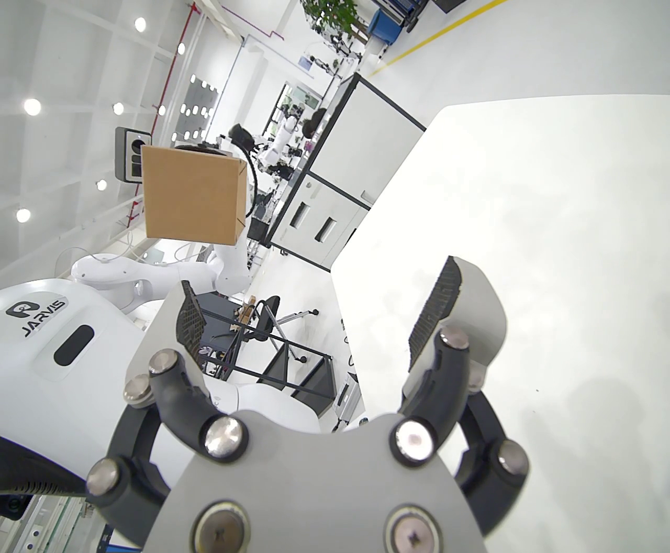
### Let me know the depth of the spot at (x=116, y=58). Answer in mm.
Around 4386 mm.

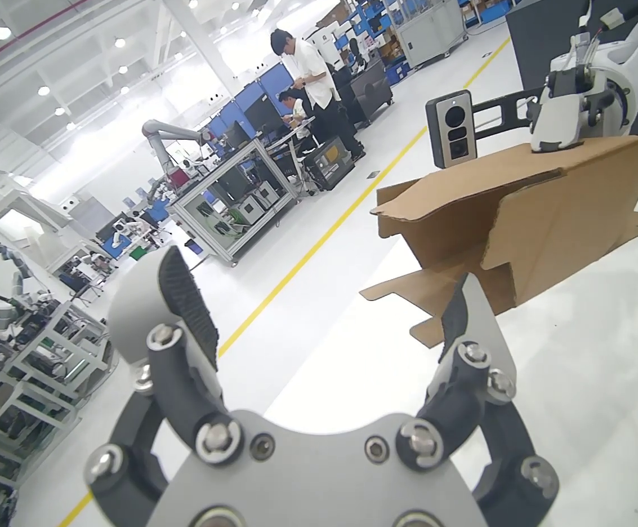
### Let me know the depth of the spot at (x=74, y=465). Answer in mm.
Around 2038 mm.

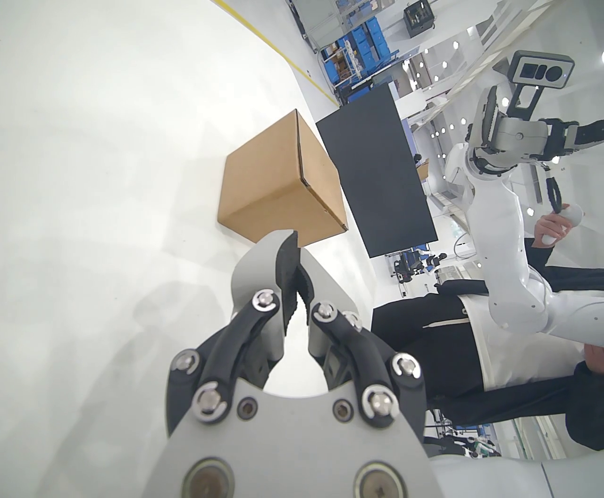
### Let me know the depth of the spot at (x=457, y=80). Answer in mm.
Around 6251 mm.

